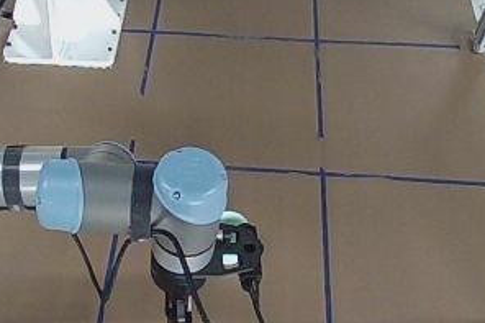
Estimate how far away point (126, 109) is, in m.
1.343
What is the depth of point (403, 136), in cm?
129.9
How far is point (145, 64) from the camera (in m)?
1.416
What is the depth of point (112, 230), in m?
0.626
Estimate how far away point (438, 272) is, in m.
1.112
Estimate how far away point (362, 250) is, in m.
1.140
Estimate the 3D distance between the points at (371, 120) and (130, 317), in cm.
67.2
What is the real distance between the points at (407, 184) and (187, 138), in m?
0.464
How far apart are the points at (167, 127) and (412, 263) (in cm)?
56.9
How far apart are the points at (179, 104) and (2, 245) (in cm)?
48.4
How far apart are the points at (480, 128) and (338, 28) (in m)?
0.423
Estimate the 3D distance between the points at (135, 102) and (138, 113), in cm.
3.3
